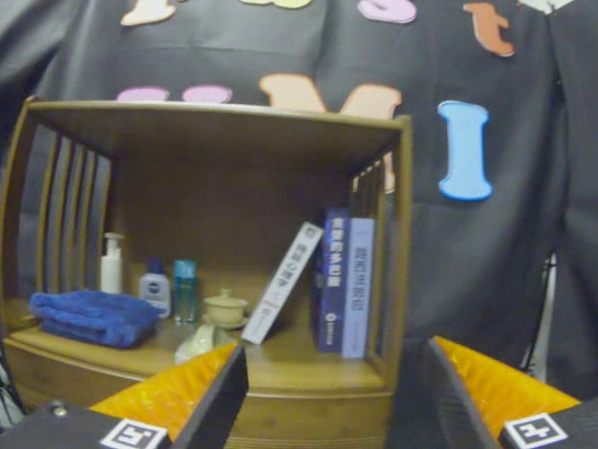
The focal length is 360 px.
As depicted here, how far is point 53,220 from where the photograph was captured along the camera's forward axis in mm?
518

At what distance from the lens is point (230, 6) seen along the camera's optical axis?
85.9cm

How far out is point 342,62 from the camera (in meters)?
0.864

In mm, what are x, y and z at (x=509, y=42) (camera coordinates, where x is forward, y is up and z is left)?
(902, 708, -696)

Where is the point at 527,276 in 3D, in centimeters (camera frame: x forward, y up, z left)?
(86.2, -17.9, -64.4)

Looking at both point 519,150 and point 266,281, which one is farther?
point 519,150

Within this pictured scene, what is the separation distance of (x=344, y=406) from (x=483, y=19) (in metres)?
1.301

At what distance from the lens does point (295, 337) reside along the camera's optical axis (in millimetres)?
636

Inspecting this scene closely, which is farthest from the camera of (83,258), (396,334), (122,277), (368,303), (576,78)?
(576,78)

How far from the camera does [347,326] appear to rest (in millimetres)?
530

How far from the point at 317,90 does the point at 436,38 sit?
1.435 feet

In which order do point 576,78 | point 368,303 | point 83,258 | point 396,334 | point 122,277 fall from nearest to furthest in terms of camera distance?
1. point 396,334
2. point 368,303
3. point 83,258
4. point 122,277
5. point 576,78

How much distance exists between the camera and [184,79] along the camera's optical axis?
83.3 centimetres

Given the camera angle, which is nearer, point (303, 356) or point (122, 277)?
point (303, 356)

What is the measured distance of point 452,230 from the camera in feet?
2.742

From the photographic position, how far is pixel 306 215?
77.1cm

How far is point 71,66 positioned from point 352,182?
86.9cm

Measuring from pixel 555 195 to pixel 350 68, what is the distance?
2.422ft

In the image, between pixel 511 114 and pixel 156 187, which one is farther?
pixel 511 114

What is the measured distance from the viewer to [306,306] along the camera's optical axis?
2.464 feet

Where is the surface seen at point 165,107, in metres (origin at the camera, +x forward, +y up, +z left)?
(0.425, 0.171, 0.179)

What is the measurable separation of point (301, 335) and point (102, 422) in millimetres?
609

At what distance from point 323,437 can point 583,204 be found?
0.975 meters
